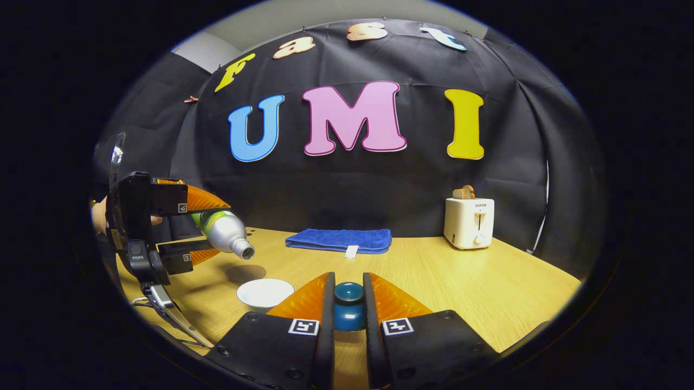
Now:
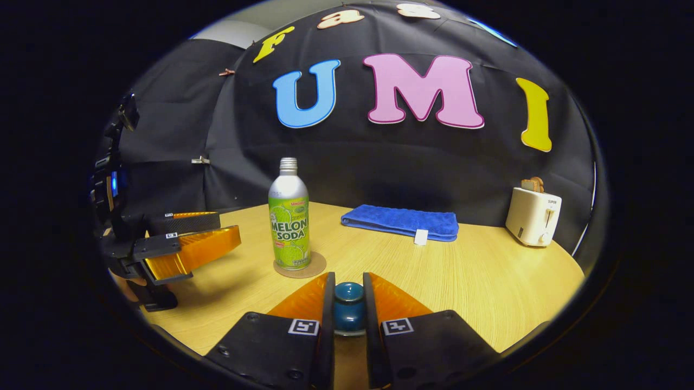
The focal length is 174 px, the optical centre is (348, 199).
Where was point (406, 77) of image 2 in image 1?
[337, 109]
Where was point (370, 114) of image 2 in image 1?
[306, 147]
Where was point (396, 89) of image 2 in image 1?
[327, 122]
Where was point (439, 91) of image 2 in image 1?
[365, 119]
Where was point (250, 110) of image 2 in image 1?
[209, 142]
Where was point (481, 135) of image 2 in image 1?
[405, 155]
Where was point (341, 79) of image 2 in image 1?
[284, 114]
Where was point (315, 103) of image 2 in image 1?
[262, 138]
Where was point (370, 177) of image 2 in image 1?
[310, 204]
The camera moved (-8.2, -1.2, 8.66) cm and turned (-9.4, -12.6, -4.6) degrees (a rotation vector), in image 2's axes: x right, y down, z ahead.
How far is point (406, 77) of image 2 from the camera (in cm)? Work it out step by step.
In image 1: (337, 109)
Lens distortion: too large to triangulate
Estimated depth ≈ 42.7 cm
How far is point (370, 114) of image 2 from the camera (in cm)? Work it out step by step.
In image 1: (306, 147)
Lens distortion: too large to triangulate
Estimated depth ≈ 55.3 cm
